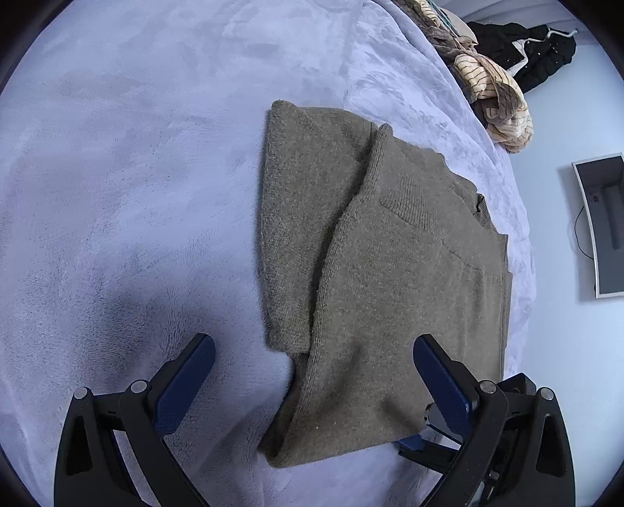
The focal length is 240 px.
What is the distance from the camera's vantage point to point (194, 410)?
10.0 centimetres

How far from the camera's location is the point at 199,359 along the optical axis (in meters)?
0.09

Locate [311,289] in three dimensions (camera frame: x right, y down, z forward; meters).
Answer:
(-0.002, 0.013, 0.132)

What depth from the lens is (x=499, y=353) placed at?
1.036 ft

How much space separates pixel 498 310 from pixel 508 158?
0.57 metres

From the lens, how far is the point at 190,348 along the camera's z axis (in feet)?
0.28

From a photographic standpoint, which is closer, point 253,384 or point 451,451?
point 253,384

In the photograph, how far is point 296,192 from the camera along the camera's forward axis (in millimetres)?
134

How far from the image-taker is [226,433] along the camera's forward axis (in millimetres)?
107

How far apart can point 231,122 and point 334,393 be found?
0.601 feet

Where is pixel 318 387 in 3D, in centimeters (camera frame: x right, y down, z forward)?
(0.2, 7.0, 12.8)

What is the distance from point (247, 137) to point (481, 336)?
1.159 feet

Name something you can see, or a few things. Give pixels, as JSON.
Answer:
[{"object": "striped knitted garment", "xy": [495, 96]}]

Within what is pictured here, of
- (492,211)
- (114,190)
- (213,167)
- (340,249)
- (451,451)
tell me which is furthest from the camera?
(492,211)

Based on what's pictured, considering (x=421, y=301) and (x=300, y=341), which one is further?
(x=421, y=301)

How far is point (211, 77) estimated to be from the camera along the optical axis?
0.12 m

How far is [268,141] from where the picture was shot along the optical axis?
0.14 m

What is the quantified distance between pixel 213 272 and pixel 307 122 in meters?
0.12
